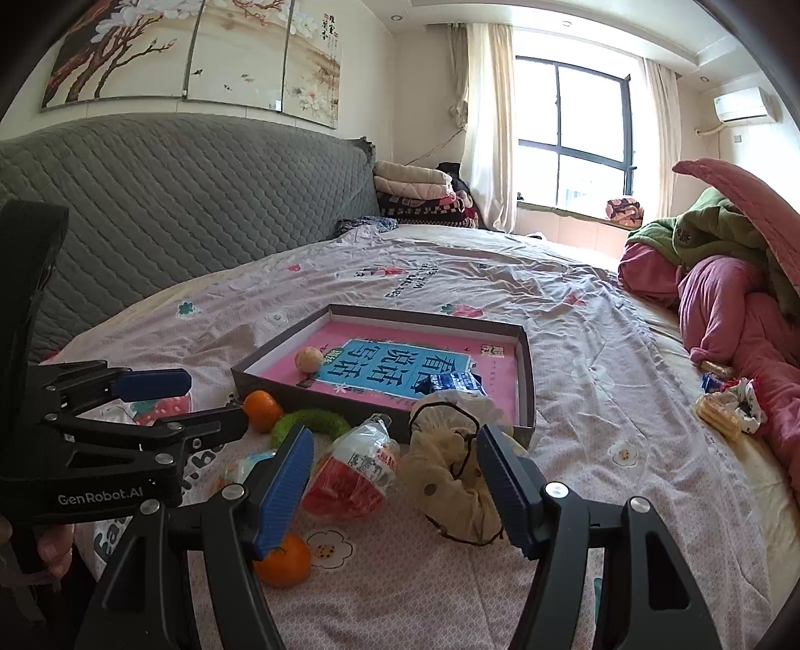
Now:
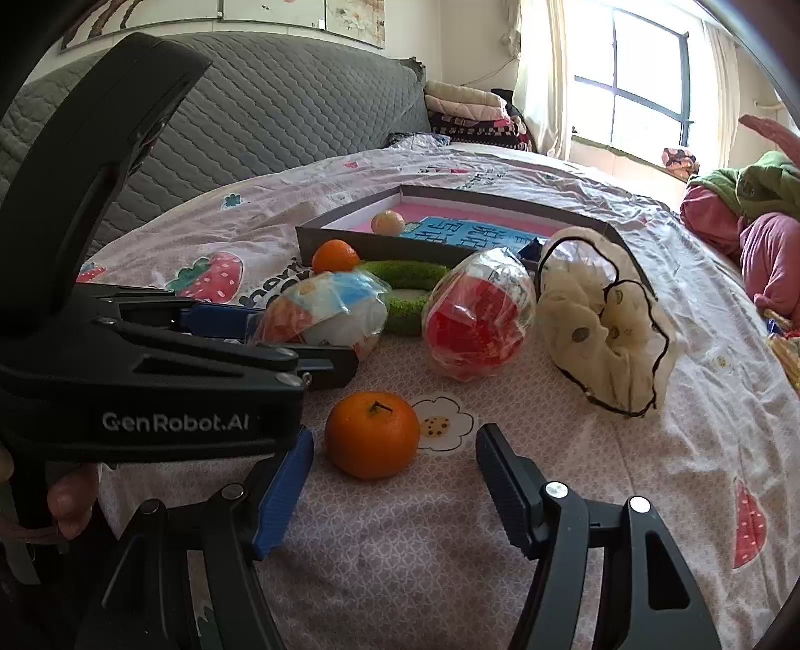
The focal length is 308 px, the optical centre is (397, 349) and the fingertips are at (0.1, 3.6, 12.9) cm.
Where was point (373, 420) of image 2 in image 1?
[277, 553]
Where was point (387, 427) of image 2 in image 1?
[285, 558]
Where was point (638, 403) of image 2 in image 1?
[487, 533]
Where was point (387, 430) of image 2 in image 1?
[284, 562]
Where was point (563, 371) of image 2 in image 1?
[422, 512]
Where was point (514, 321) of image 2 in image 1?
[371, 488]
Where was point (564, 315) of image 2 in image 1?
[419, 473]
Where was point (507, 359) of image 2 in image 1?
[371, 511]
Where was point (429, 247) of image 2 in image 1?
[333, 399]
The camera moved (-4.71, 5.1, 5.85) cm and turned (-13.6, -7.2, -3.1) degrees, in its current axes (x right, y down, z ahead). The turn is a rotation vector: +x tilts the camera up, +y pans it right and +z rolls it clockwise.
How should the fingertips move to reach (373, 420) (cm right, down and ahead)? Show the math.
Same point in image 1: (277, 553)
Lens distortion: too large to triangulate
Estimated depth ~ 11.2 cm
Right of the camera = (x - centre x) * depth / focal length = (373 - 397) * 11.2 / 308 = -0.9 cm
Down from the camera = (y - centre y) * depth / focal length = (420 - 349) * 11.2 / 308 = 2.6 cm
From the fingertips = (right, down, depth) - fingertips = (-0.9, 2.6, 11.2) - (0.1, 3.6, 12.9) = (-1.0, -1.0, -1.7) cm
Between the fingers? maybe
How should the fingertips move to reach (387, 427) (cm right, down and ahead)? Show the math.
Same point in image 1: (285, 558)
Lens distortion: too large to triangulate
Estimated depth ~ 11.0 cm
Right of the camera = (x - centre x) * depth / focal length = (387 - 397) * 11.0 / 308 = -0.4 cm
Down from the camera = (y - centre y) * depth / focal length = (427 - 349) * 11.0 / 308 = 2.8 cm
From the fingertips = (right, down, depth) - fingertips = (-0.4, 2.8, 11.0) - (0.1, 3.6, 12.9) = (-0.5, -0.8, -1.9) cm
Between the fingers? maybe
